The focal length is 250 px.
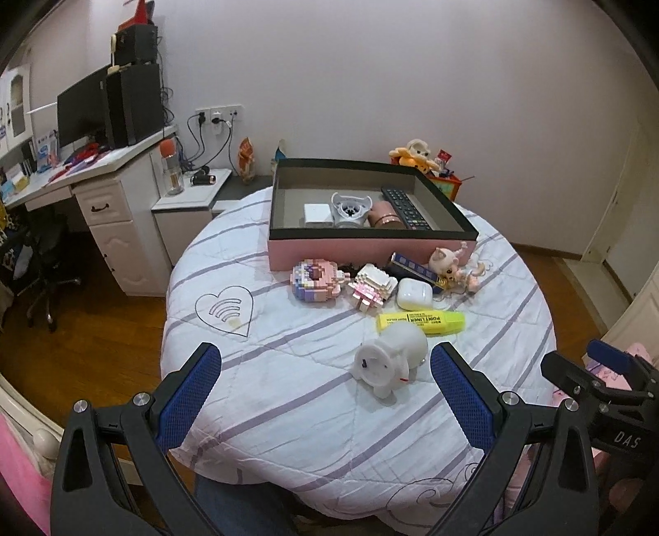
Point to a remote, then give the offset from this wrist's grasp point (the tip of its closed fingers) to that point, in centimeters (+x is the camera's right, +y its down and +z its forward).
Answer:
(405, 202), offset (14.6, -15.7, 29.1)

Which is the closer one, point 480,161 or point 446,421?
point 446,421

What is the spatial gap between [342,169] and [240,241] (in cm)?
24.5

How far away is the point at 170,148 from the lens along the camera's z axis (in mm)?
836

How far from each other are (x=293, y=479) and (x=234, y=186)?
1.199 meters

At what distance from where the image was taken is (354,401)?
19.2 cm

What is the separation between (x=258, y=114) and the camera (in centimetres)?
102.6

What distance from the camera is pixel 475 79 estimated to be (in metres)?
0.863

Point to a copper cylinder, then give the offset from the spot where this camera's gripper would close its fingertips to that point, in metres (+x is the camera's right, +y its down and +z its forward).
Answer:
(385, 216), offset (0.082, -0.107, 0.191)

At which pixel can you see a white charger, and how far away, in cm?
(318, 214), 34.9 cm

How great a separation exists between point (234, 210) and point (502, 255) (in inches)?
18.46

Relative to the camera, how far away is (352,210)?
35.2 centimetres

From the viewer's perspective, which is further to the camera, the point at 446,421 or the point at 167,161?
the point at 167,161

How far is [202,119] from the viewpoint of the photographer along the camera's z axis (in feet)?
3.236

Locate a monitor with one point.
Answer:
(82, 107)

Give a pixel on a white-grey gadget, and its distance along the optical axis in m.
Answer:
[350,208], 0.351 m

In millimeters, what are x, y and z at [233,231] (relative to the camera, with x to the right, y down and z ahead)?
(-129, -57, 345)

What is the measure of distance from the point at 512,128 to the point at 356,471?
1.739 metres

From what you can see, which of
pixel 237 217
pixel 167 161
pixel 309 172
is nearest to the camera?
pixel 237 217

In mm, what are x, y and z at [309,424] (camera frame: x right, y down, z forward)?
(-10, 120, 175)

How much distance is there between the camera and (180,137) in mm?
1035

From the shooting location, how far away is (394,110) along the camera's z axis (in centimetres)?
103.4

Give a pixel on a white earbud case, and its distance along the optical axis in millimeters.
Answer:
(414,293), 268 millimeters
